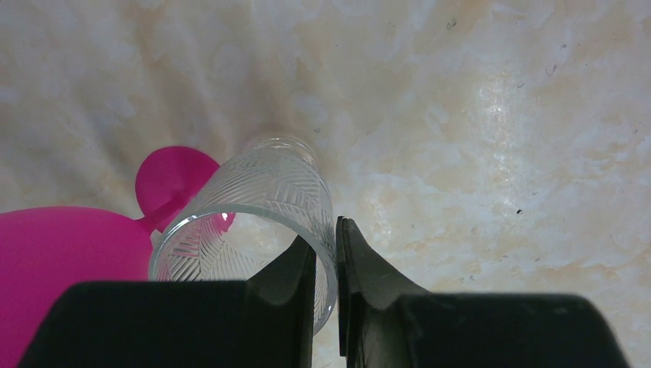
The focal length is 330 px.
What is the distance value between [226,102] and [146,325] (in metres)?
0.203

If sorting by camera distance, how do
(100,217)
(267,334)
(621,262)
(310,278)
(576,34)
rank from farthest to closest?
(621,262)
(576,34)
(100,217)
(310,278)
(267,334)

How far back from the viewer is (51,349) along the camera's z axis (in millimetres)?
30

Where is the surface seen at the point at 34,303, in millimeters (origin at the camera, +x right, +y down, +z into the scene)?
(-91, 37, 100)

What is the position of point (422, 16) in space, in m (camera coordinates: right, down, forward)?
(0.053, -0.097, 0.190)

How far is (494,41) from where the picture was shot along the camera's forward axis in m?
0.191

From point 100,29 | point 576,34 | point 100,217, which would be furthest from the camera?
point 100,29

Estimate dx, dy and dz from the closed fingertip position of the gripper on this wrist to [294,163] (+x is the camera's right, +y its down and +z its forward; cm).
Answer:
(-1.8, -2.9, 1.2)

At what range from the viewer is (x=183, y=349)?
3.0 centimetres

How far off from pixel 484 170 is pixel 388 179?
0.207ft

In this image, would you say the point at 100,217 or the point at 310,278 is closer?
the point at 310,278

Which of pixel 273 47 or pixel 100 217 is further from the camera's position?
pixel 273 47

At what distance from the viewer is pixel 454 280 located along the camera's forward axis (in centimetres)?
24.5

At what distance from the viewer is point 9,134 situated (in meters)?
0.238

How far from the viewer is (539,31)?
0.188m

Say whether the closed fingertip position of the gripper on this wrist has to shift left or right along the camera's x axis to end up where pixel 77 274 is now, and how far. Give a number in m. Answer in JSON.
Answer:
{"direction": "left", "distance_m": 0.091}

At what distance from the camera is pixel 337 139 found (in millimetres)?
218

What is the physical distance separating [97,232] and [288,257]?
3.64 inches

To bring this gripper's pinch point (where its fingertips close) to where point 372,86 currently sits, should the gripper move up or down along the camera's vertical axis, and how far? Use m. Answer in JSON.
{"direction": "up", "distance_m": 0.080}

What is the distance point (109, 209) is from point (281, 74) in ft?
0.553

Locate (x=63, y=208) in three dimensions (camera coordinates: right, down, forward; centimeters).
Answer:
(-11.5, 1.0, 14.1)

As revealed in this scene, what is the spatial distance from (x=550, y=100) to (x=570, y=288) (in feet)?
0.676

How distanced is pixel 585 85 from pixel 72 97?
0.329 metres

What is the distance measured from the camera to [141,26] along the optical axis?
0.674ft

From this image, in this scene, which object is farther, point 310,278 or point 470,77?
point 470,77

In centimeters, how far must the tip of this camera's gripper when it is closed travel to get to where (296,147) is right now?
8.7

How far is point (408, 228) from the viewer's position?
0.235m
